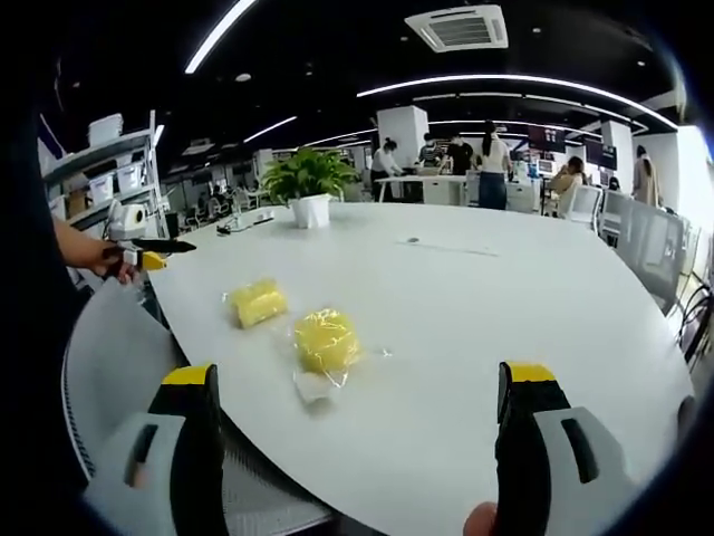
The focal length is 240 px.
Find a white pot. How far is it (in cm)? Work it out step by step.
Pixel: (310, 209)
Opposite edges: (294, 213), (328, 210)
Span in the image = √((328 − 294)² + (213 − 210)²) = 34 px
Actual span ≈ 13.3 cm
Distance = focal length × actual span ÷ span in the image = 240 × 13.3 ÷ 34 = 93.9 cm
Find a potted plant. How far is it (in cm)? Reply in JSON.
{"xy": [304, 181], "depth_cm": 81.7}
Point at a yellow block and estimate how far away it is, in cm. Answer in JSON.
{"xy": [257, 302], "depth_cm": 35.4}
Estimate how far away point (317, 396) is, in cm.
21.8
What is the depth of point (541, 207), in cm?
268.4
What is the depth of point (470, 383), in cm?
20.8
